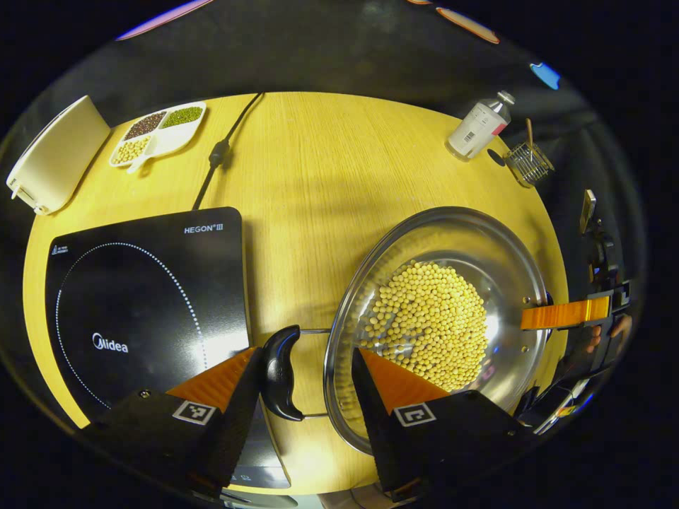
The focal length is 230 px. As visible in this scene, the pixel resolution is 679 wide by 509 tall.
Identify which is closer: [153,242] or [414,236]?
[153,242]

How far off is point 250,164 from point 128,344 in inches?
9.85

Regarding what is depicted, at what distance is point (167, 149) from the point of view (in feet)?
0.672

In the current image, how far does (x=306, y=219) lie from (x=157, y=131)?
29.1 centimetres

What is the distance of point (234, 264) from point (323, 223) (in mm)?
111

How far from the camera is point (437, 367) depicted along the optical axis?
7.46 inches

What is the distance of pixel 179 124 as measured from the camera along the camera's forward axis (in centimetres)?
22.0

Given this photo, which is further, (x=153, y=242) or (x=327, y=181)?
(x=327, y=181)

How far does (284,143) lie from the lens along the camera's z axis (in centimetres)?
25.7

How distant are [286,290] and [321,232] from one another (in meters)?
0.075

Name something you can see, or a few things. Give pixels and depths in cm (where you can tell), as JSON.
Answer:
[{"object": "power cord", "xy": [221, 151]}, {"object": "induction cooktop", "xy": [140, 304], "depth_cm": 11.8}, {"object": "stainless pot", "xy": [437, 311], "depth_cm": 20.7}]

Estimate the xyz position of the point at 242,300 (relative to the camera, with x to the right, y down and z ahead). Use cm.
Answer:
(-6.5, 3.6, 14.1)

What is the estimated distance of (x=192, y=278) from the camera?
0.443ft

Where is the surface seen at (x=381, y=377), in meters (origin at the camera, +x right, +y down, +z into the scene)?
(0.025, 0.074, 0.102)

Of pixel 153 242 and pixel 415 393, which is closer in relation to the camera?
pixel 415 393

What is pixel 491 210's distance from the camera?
0.999 ft

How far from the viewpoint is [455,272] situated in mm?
224

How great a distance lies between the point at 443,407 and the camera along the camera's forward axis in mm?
63
